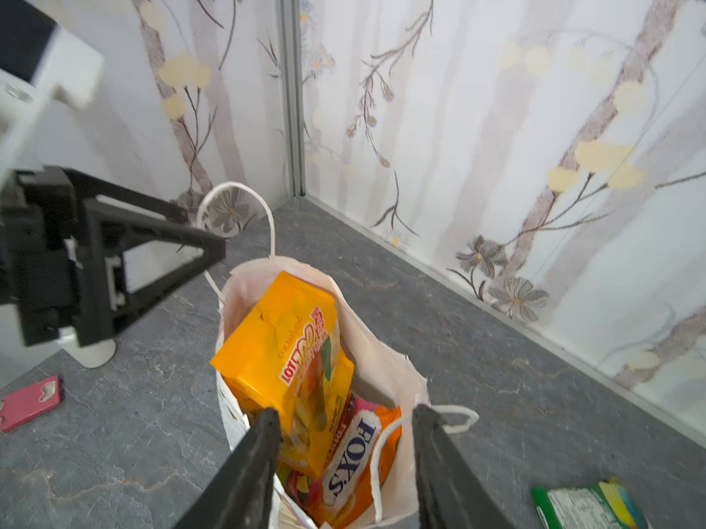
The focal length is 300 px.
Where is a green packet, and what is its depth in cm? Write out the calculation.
Location: (590, 508)
Edges: (535, 503), (634, 503)
Apparent span = 634 - 535 = 99 px
Actual span ≈ 12.7 cm
Distance from the camera = focal length * actual span / apparent span = 300 * 12.7 / 99 = 38.5 cm
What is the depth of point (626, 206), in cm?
43.1
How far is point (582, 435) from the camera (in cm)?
47.6
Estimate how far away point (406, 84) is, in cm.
53.4
